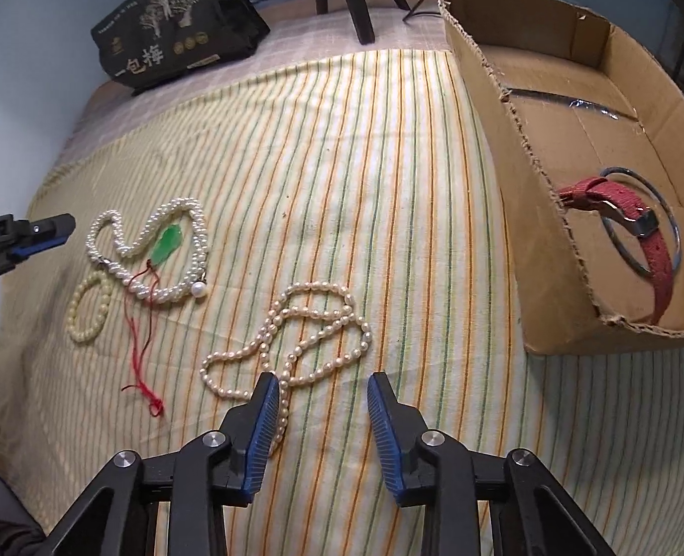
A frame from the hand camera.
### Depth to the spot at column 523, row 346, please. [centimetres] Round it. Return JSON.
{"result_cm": 11}

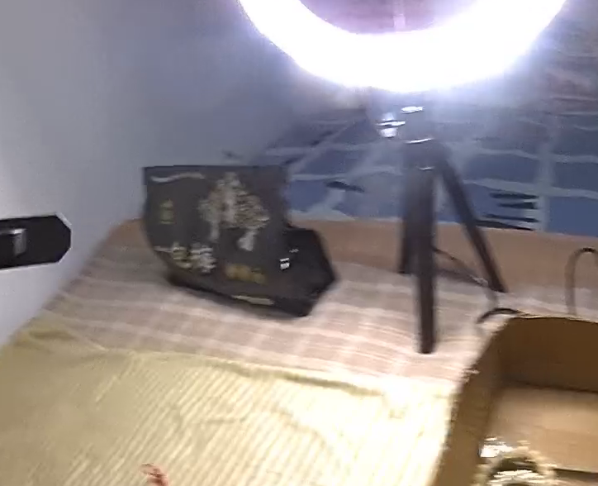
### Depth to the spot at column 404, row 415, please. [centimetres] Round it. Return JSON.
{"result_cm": 35}

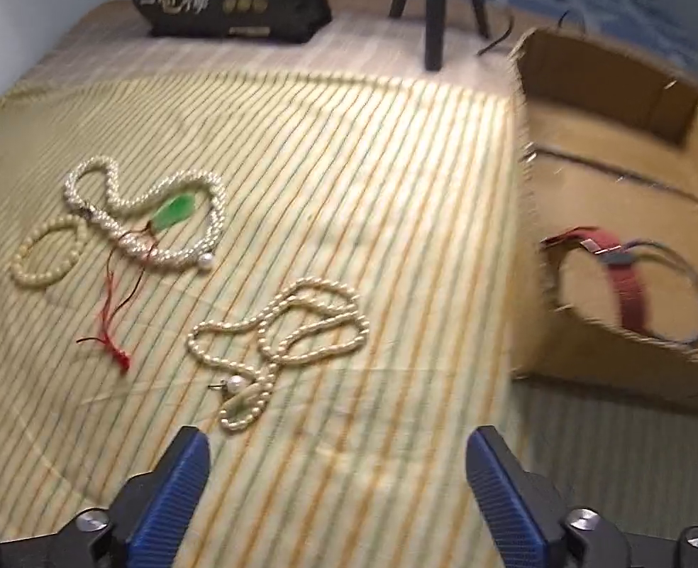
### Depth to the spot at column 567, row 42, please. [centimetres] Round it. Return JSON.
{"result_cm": 27}

